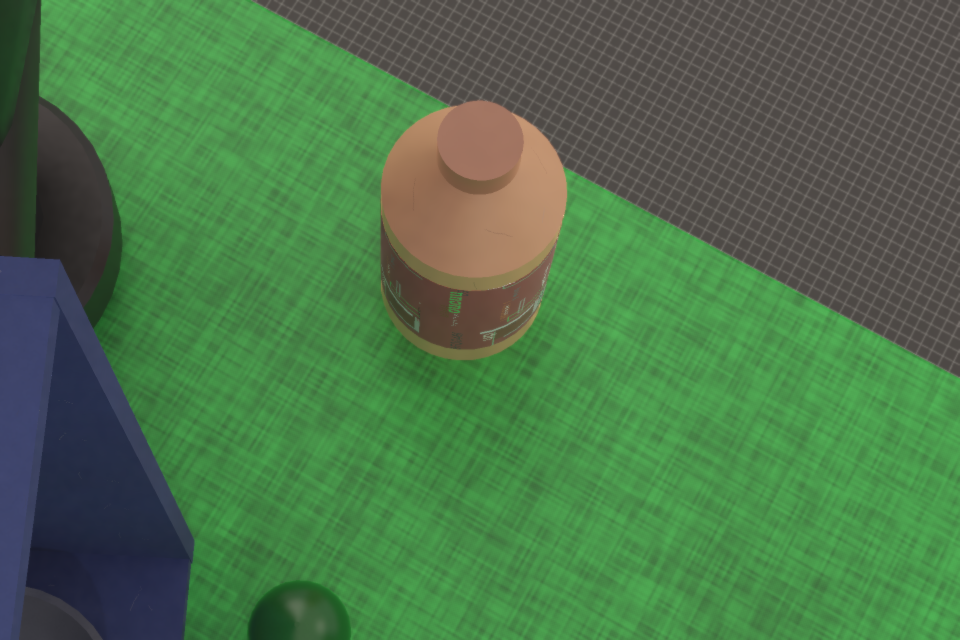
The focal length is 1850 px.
90 centimeters — is the bottle at [469, 229] closer than that to the camera?
Yes
Guess how far pixel [135, 583] is from the lens. Give it in centimeters. No need to be exact.
72
For this image, is the camera closer to pixel [59, 514] or not, when compared with pixel [781, 110]?
Yes
Quick one: depth of pixel [396, 313]? Give it in centimeters. No need to be exact.
75
please estimate depth for pixel [835, 47]
Give it in centimeters. No need to be exact.
151
I'm trying to tell which is farther from the camera, pixel [252, 115] or pixel [786, 135].
pixel [786, 135]
